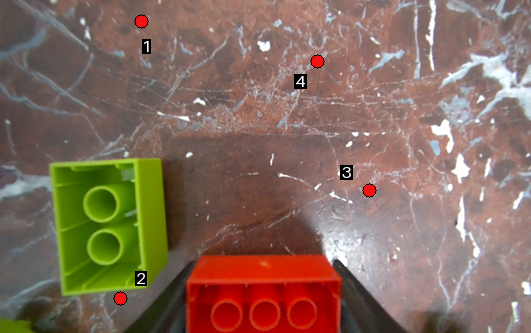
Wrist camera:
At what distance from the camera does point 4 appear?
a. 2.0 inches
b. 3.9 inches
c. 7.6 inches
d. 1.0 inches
b.
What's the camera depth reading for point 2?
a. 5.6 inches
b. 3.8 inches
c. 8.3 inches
b.
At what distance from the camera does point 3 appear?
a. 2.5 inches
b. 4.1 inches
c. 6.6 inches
b.
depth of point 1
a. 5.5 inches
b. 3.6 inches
b.
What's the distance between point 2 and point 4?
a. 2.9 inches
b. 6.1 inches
b.
